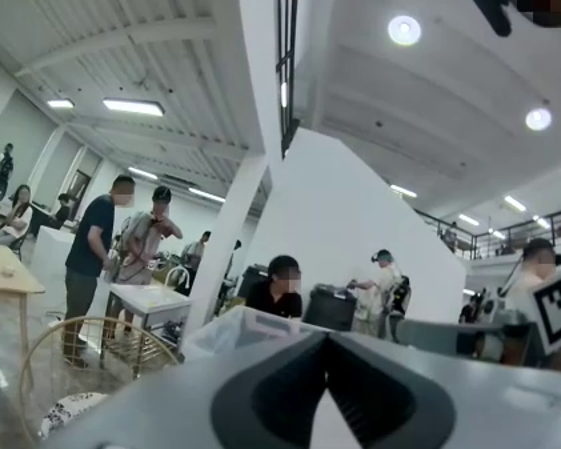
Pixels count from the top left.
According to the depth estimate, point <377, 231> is 3.06 metres from the camera.
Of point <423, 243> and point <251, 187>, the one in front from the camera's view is point <251, 187>.
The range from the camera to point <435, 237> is 3.04 metres.
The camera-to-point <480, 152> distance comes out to 4.03 metres.
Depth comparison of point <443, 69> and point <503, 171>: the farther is point <503, 171>.
